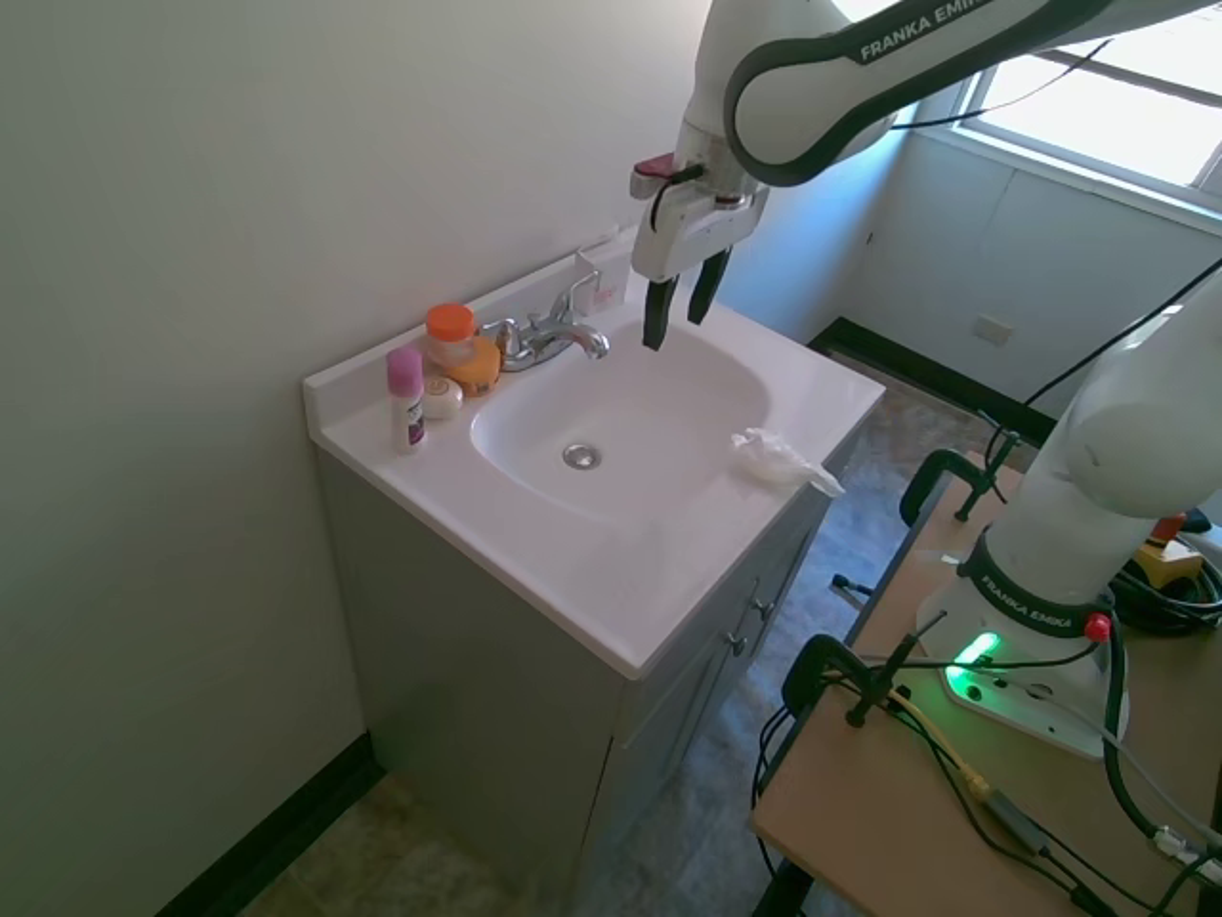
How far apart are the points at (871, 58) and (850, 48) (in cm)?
1.6
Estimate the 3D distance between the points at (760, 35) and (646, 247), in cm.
19.0
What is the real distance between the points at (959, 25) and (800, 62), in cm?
10.0
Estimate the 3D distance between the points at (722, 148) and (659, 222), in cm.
8.4
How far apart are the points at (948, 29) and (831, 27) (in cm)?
14.1
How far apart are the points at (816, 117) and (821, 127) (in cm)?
0.8
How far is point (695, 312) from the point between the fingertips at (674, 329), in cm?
4.0
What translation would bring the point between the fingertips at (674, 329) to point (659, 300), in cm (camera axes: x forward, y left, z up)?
-7.6, 2.2, 1.6
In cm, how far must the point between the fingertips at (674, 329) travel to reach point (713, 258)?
8.5
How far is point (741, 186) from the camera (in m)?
0.681
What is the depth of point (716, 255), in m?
0.797
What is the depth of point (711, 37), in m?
0.621
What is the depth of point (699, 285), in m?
0.827
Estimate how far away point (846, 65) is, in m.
0.505
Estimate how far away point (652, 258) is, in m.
0.680
